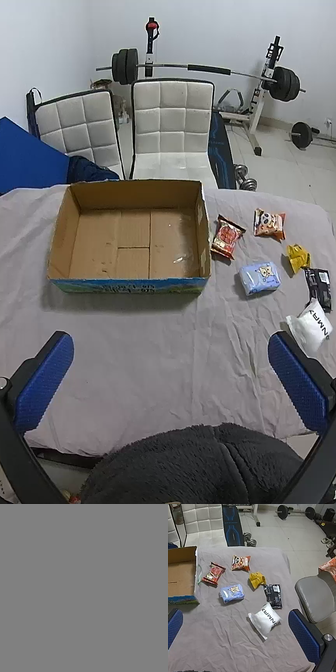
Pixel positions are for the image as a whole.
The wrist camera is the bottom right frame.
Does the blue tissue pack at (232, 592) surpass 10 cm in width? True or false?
false

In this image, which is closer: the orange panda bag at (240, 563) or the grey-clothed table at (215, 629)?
the grey-clothed table

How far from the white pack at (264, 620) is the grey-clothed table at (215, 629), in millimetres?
203 mm

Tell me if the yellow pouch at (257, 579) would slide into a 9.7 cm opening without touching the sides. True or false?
true

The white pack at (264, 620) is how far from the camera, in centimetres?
47.0 cm

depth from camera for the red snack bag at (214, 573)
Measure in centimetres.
61.5 cm

